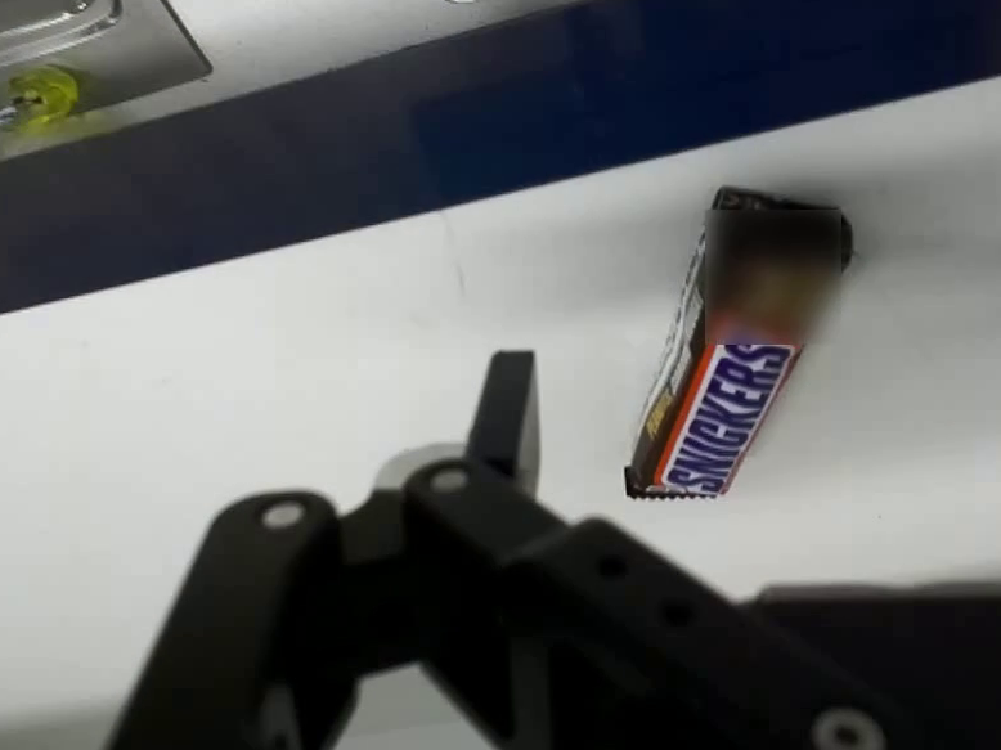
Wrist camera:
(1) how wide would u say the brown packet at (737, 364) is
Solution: 1.2 in.
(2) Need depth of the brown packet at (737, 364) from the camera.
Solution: 8.7 in.
